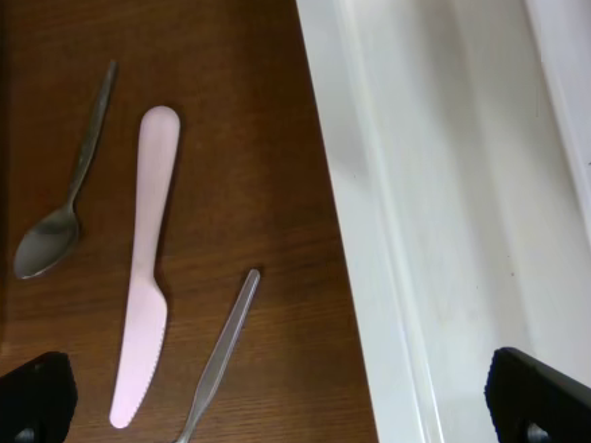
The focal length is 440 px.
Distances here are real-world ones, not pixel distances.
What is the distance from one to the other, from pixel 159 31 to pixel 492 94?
0.620 ft

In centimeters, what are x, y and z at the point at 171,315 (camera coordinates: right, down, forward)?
(-6.7, 5.1, 23.6)

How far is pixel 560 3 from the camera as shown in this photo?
0.22 metres

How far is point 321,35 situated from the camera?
0.621 feet

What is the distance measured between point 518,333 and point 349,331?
0.261 ft

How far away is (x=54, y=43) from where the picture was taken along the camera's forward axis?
265 millimetres

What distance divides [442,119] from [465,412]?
0.14 m

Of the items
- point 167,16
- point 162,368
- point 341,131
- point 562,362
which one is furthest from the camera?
point 167,16

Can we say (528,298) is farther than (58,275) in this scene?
No

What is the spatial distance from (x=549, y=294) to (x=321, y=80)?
5.74 inches

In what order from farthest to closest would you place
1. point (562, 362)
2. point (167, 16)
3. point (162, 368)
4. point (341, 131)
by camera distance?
1. point (167, 16)
2. point (162, 368)
3. point (562, 362)
4. point (341, 131)

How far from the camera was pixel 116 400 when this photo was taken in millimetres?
235

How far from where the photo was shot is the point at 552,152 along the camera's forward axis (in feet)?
0.70

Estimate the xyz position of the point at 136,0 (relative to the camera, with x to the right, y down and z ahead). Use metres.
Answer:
(-0.096, -0.134, 0.260)

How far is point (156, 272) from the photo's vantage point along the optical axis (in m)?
0.24

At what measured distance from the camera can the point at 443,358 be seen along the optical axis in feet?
0.69

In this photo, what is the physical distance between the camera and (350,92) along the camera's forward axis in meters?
0.18

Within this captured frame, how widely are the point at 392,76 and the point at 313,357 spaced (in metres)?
0.15

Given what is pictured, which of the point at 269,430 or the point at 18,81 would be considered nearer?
the point at 269,430

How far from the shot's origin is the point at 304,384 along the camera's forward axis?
0.22 meters

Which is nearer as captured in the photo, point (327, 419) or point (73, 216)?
point (327, 419)

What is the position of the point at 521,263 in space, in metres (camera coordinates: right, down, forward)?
(0.108, 0.020, 0.211)
